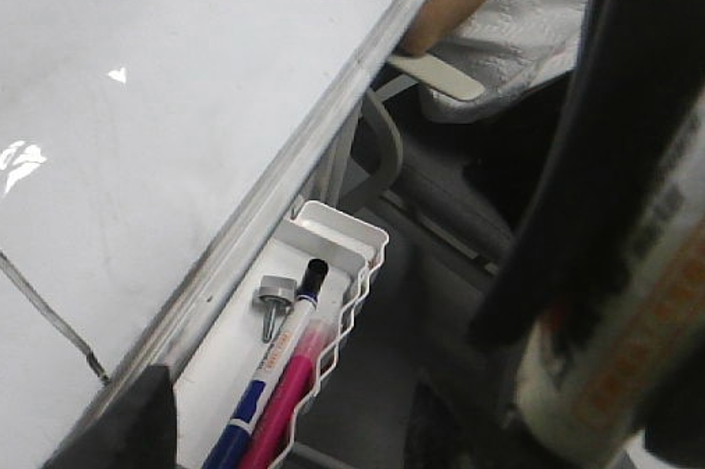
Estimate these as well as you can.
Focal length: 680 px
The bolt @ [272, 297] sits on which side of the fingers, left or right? left
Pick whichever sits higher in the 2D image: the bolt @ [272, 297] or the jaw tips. the bolt @ [272, 297]
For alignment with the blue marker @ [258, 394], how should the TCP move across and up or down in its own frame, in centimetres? left by 2.1 cm and down by 17.5 cm
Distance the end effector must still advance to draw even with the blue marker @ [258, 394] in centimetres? 25.8 cm
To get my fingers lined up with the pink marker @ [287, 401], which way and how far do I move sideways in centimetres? left by 0.3 cm
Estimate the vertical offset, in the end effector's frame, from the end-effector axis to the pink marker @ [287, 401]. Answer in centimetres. down by 17.9 cm
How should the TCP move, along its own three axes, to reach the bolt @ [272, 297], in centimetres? left by 1.4 cm, down by 14.3 cm and forward by 32.6 cm
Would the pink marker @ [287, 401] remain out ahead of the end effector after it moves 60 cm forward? no
